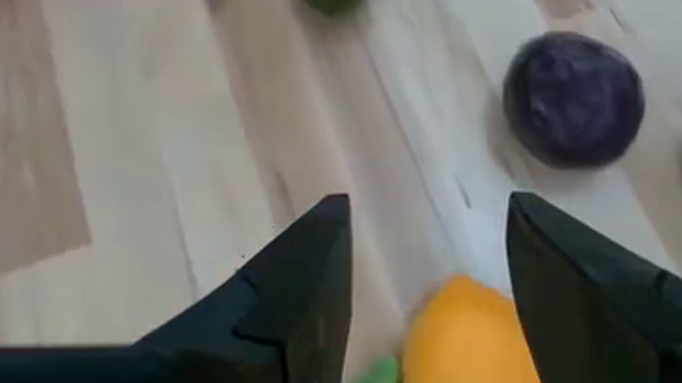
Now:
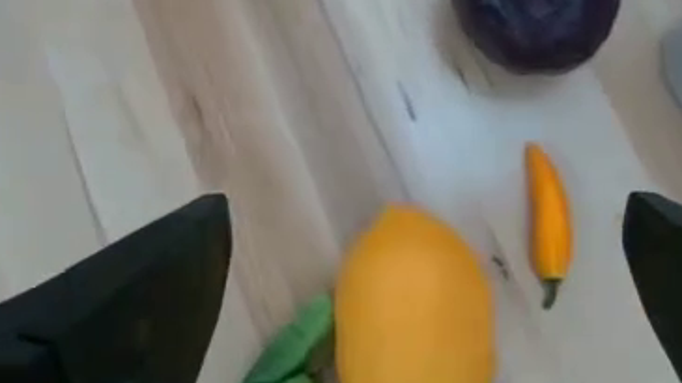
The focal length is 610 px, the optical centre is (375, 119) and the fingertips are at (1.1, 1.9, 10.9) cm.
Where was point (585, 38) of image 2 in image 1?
[616, 140]
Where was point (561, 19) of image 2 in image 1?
[596, 124]
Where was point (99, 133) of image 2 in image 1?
[200, 206]
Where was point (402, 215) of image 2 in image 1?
[464, 285]
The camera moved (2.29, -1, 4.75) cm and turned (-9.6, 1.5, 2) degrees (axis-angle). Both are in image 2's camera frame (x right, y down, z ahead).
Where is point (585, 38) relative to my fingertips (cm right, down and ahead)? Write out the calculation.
In image 1: (616, 140)
Lens distortion: small, but the point shifts too little to triangulate reliably
Depth by eye ≈ 22.4 cm
Right of the camera = (x - centre x) × depth / focal length = (585 - 375) × 22.4 / 610 = 7.7 cm
Down from the camera = (y - centre y) × depth / focal length = (38 - 119) × 22.4 / 610 = -3.0 cm
From the fingertips = (right, down, depth) - fingertips = (7.7, -3.0, 22.4) - (1.1, 1.9, 10.9) = (6.6, -4.9, 11.5) cm
If I closed now, would that point be between the fingertips? no
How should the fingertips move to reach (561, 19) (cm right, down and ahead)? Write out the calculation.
In image 1: (596, 124)
Lens distortion: small, but the point shifts too little to triangulate reliably
Depth by eye ≈ 21.8 cm
Right of the camera = (x - centre x) × depth / focal length = (561 - 375) × 21.8 / 610 = 6.6 cm
Down from the camera = (y - centre y) × depth / focal length = (19 - 119) × 21.8 / 610 = -3.6 cm
From the fingertips = (right, down, depth) - fingertips = (6.6, -3.6, 21.8) - (1.1, 1.9, 10.9) = (5.5, -5.5, 10.9) cm
If I closed now, would that point be between the fingertips? no
